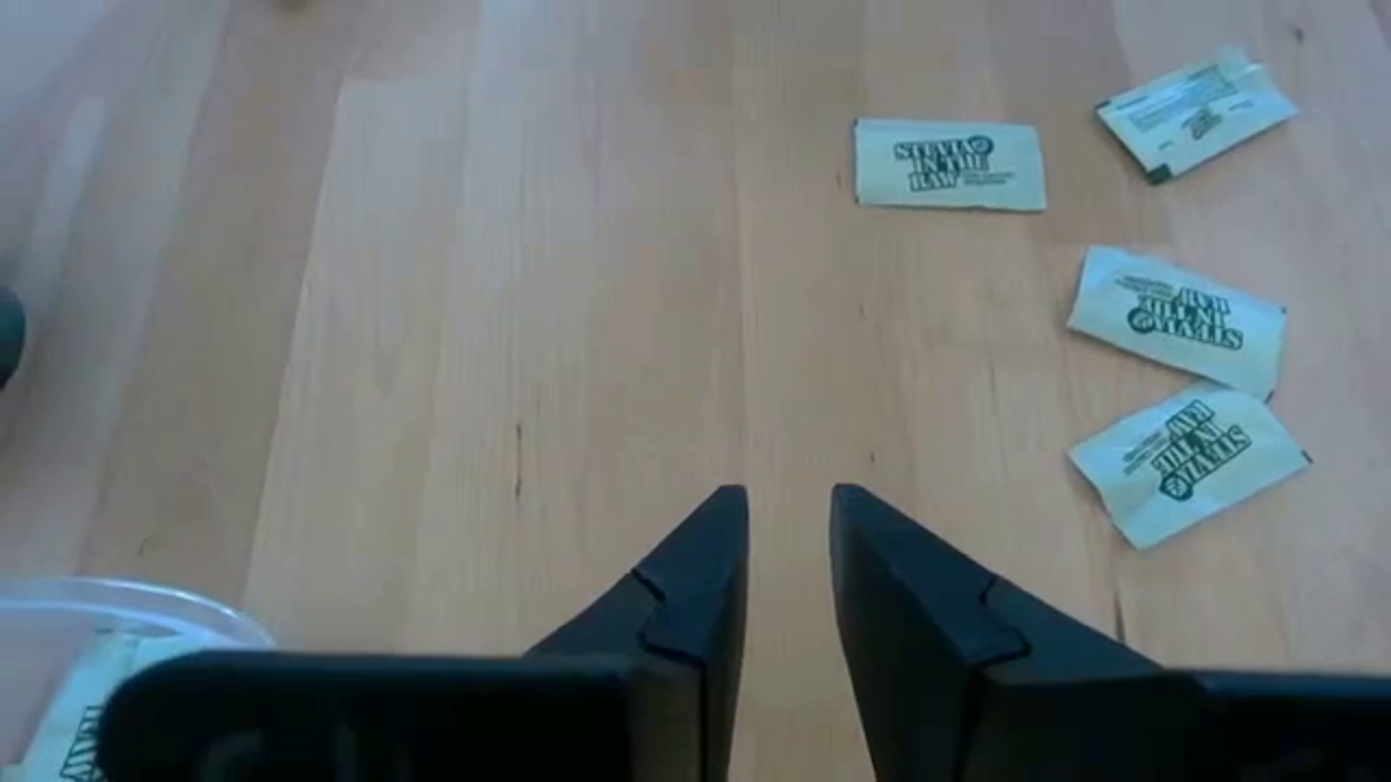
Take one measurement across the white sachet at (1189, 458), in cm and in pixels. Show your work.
Real size ~ 3.3 cm
Edges: (1162, 405), (1216, 511)
Size in the image = sqrt((1216 - 1162)**2 + (511 - 405)**2) = 119 px
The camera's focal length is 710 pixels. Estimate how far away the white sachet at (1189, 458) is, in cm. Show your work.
Depth = focal length * real size / size in the image = 710 * 3.3 / 119 = 19.7 cm
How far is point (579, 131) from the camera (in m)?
0.24
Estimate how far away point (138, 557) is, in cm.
19.4
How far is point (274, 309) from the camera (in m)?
0.22
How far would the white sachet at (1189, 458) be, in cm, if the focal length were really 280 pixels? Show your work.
Depth = focal length * real size / size in the image = 280 * 3.3 / 119 = 7.8 cm
